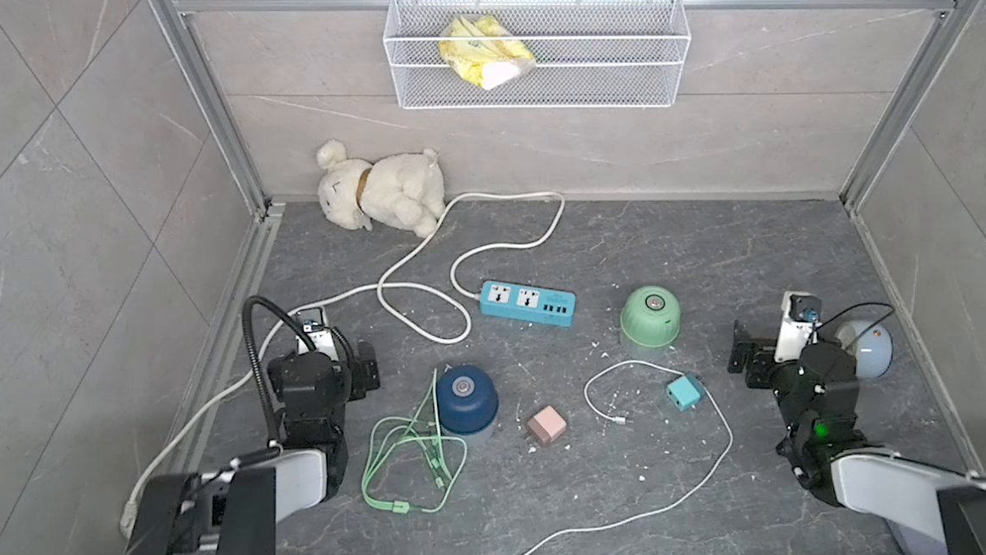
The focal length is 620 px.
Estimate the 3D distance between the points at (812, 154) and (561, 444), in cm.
74.6
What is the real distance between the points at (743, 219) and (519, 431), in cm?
61.1
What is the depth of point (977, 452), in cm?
95.4
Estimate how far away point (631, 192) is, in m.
1.265
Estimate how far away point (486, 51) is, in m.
0.863
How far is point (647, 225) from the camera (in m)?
1.191
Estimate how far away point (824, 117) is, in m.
1.122
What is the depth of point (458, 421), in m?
0.866
